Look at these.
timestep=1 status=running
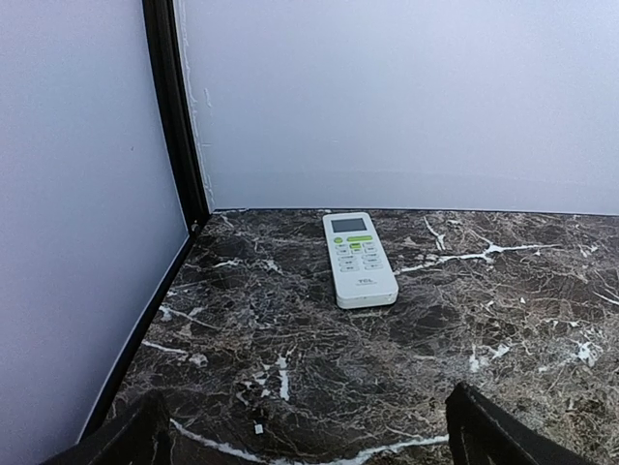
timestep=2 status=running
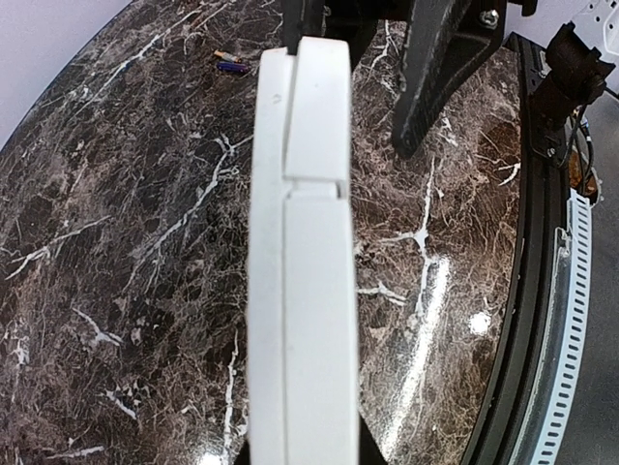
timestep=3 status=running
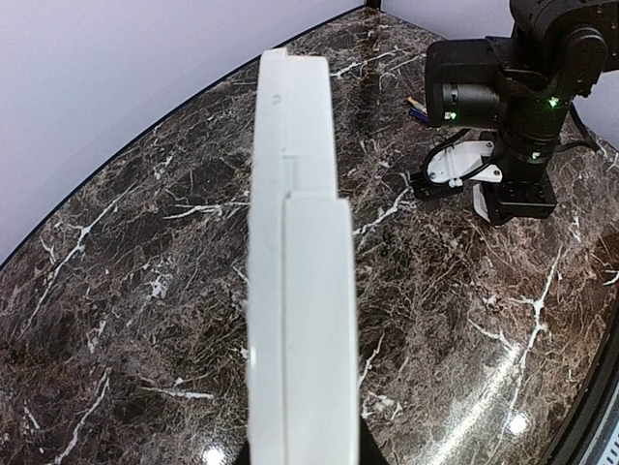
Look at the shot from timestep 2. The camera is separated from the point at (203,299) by 29.1 cm.
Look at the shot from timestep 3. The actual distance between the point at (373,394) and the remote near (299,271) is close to 30.2 cm.
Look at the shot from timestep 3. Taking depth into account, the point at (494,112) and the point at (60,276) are 53.2 cm apart.
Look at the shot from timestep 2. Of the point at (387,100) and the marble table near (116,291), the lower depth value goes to the marble table near (116,291).
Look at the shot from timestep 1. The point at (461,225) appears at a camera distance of 38.3 cm.
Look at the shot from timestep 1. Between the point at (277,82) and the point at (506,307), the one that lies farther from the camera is the point at (277,82).
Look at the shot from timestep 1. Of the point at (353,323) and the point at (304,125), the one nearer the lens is the point at (353,323).
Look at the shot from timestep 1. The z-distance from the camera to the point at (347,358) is 24.2 cm.
